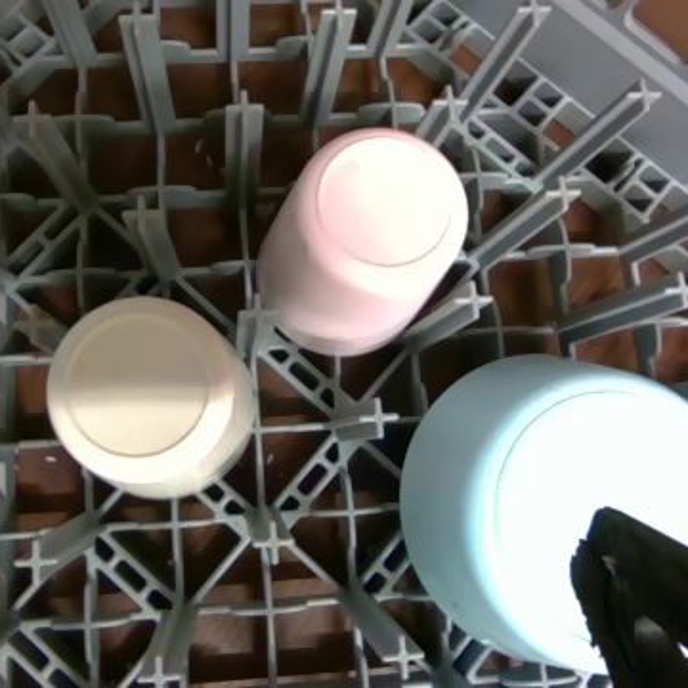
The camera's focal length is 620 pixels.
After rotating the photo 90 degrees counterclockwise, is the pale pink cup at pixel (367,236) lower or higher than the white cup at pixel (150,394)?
higher
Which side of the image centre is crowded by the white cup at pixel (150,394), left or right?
left
